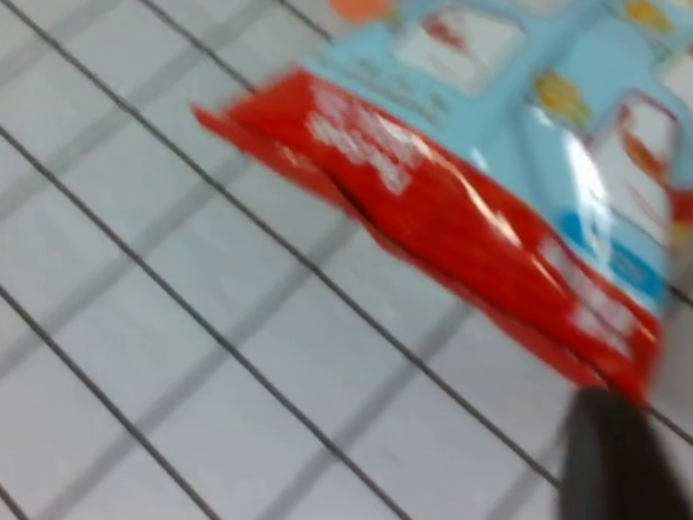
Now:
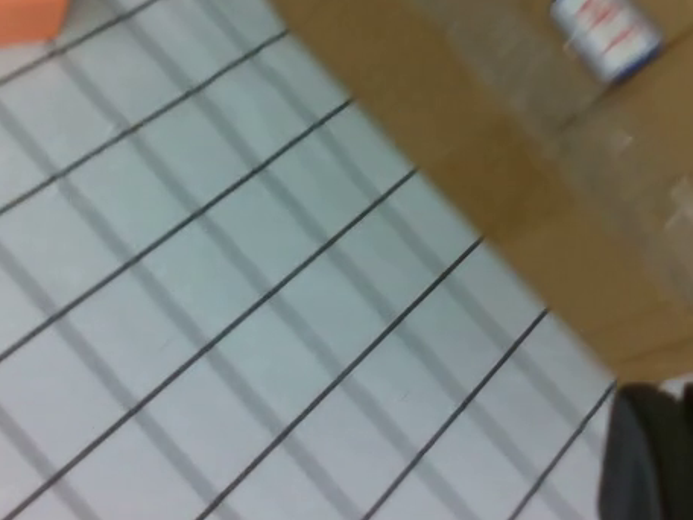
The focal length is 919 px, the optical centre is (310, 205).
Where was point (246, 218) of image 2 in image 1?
hidden
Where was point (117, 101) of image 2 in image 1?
hidden
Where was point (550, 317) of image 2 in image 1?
out of view
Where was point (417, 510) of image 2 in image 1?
out of view
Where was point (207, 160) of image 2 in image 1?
hidden
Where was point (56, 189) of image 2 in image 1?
hidden
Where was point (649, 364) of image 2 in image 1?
out of view
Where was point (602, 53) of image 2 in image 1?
out of view
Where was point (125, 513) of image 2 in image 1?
hidden
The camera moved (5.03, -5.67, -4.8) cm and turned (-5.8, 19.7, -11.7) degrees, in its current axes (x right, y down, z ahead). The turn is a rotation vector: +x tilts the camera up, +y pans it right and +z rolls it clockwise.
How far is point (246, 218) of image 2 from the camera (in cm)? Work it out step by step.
Match in image 1: hidden, so can't triangulate
Estimated depth ≈ 42.2 cm
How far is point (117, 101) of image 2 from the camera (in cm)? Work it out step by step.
Match in image 1: hidden, so can't triangulate
Estimated depth ≈ 42.0 cm
